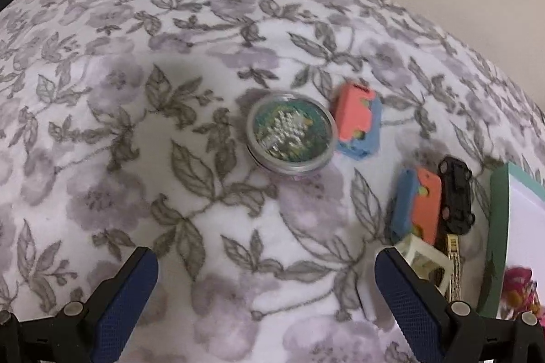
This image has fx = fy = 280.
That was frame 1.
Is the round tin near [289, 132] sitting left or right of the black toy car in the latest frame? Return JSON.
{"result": "left"}
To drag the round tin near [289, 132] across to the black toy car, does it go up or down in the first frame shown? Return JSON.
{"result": "down"}
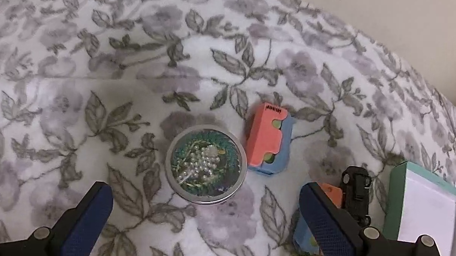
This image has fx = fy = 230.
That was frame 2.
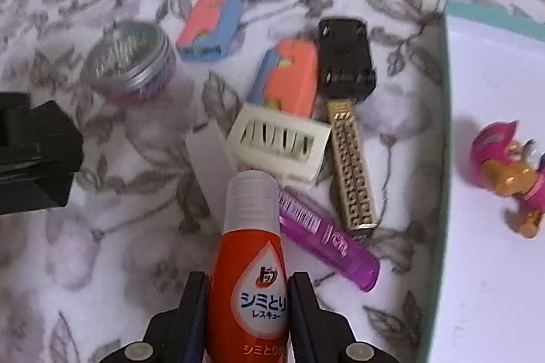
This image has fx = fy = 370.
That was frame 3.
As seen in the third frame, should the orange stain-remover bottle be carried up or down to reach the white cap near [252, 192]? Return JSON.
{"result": "up"}
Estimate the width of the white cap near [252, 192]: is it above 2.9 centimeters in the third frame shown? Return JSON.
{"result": false}
